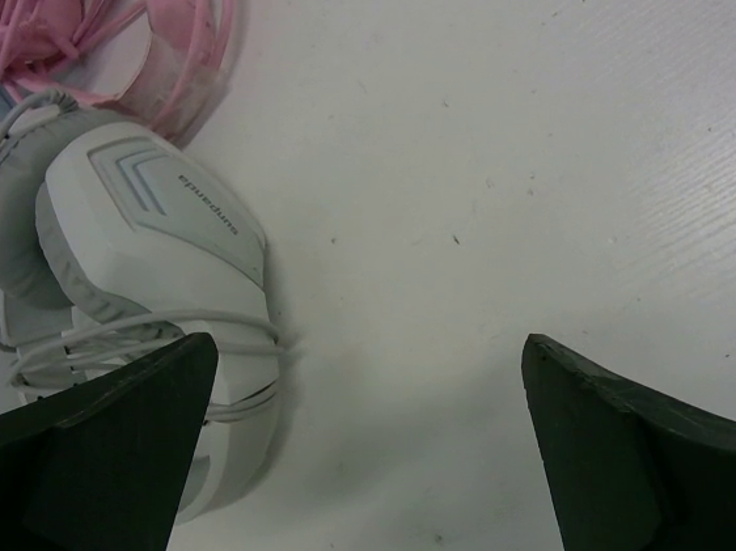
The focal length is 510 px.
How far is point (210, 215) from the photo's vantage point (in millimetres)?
240

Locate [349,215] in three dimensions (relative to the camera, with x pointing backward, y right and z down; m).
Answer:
(-0.261, -0.009, -0.030)

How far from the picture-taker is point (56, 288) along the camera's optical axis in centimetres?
28.4

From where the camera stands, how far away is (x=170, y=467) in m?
0.122

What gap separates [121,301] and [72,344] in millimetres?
49

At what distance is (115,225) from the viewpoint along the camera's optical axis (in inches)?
8.38

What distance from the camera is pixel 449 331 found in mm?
233

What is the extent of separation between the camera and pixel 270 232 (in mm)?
285

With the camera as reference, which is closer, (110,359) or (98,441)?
(98,441)

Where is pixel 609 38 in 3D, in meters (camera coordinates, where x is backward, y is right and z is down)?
(-0.203, 0.097, -0.095)

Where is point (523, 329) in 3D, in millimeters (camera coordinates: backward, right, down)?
(-217, 67, 23)

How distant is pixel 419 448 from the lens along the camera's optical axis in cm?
23.9

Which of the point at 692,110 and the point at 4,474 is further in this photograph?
the point at 692,110

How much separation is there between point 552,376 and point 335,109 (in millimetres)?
191

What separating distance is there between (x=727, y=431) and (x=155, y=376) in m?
0.109

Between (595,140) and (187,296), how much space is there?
0.592 ft

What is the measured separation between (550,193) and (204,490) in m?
0.206

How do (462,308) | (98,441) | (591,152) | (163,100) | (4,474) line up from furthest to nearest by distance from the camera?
(163,100), (462,308), (591,152), (98,441), (4,474)

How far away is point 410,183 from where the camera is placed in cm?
24.4

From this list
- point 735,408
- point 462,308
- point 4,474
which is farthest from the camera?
point 462,308

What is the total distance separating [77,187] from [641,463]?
226mm

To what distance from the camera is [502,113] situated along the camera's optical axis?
0.223 metres

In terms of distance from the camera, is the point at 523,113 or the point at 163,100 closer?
the point at 523,113
